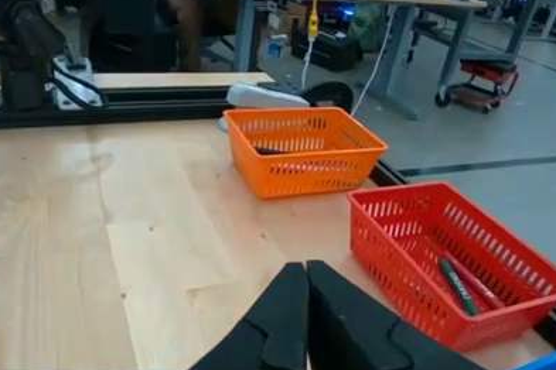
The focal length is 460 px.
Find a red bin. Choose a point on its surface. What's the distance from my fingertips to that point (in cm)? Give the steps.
Where the fingertips would meet: at (302, 280), depth: about 10.9 cm
Red bin: at (457, 259), depth: about 41.3 cm
Forward = object depth - fingertip depth = 41.3 - 10.9 = 30.4 cm
Right of the fingertips: about 17.0 cm
Down from the fingertips: about 3.3 cm
Distance = sqrt(forward^2 + right^2 + down^2) = sqrt(30.4^2 + 17.0^2 + 3.3^2) = 35.0 cm
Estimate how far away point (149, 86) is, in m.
0.673
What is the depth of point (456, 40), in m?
3.173
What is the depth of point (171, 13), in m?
2.795
